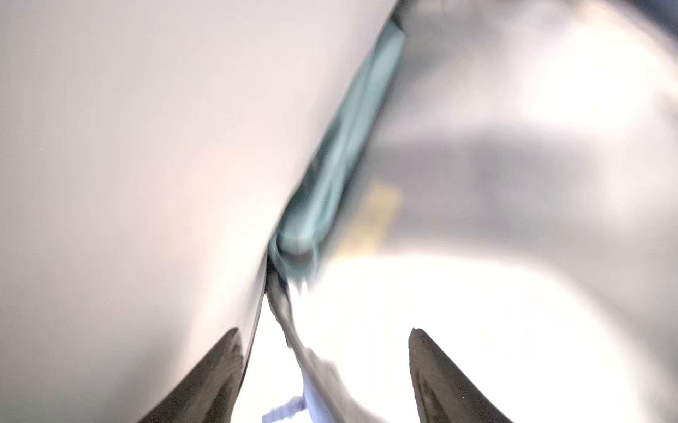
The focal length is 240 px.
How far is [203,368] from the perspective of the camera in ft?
0.218

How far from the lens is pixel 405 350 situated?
17.7 centimetres

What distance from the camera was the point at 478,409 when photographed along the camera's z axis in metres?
0.058

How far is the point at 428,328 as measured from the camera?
0.174 m

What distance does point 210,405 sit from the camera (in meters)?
0.062

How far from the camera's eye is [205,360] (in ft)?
0.228

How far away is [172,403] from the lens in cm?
5.5

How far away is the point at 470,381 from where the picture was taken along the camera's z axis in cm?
6.6
